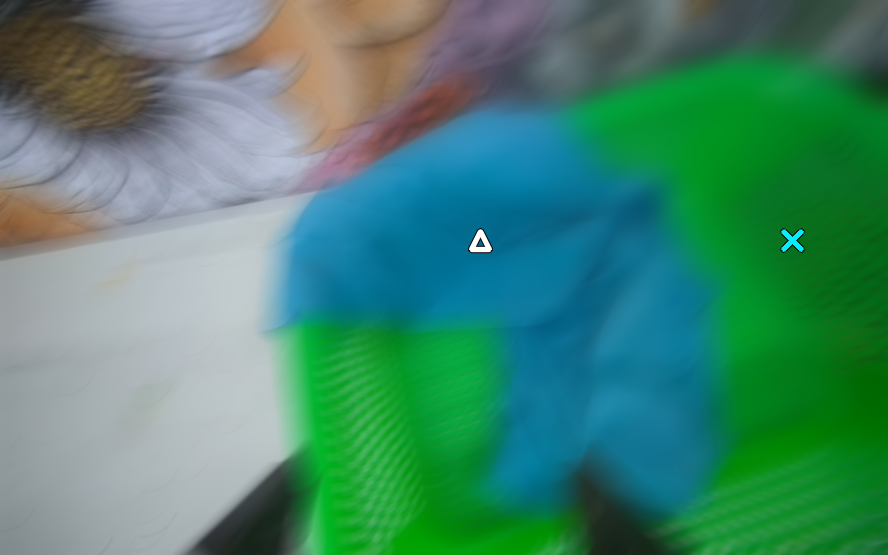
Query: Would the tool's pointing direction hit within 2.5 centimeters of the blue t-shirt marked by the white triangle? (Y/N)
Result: N
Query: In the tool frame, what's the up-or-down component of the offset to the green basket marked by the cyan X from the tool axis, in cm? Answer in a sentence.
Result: In the wrist view, the vertical jog that puts the tool tip in line with the green basket marked by the cyan X is 1.7 centimeters up.
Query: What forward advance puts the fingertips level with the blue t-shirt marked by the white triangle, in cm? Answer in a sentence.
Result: Along where the gripper points, the separation between its tips and the blue t-shirt marked by the white triangle is 17.9 centimeters.
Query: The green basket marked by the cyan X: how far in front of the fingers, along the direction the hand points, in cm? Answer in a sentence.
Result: For the fingertips to be even with the green basket marked by the cyan X, the arm must advance 15.8 centimeters.
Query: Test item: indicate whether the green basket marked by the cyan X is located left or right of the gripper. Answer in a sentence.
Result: Aligning the TCP with the green basket marked by the cyan X requires a shift to the right.
